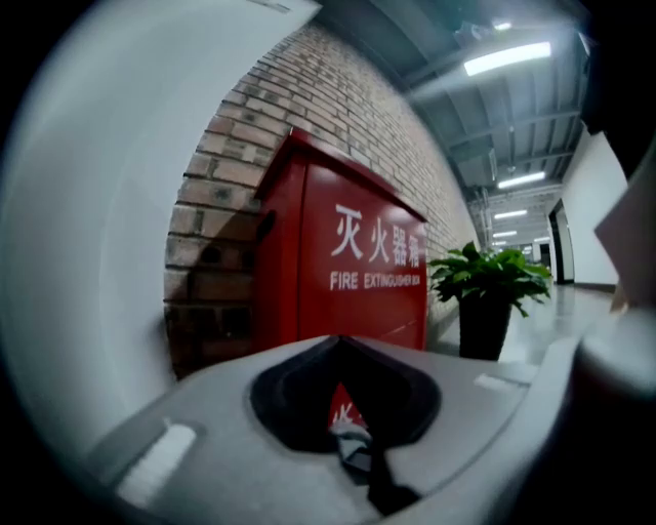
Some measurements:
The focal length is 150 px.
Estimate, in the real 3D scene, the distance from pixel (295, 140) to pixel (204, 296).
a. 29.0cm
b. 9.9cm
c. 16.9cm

a

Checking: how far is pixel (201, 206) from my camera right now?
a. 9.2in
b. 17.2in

a

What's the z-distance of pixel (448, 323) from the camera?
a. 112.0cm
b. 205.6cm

a

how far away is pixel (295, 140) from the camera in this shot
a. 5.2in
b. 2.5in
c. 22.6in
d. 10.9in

a

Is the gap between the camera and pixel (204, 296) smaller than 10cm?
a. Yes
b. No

b

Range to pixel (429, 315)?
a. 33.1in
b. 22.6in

a

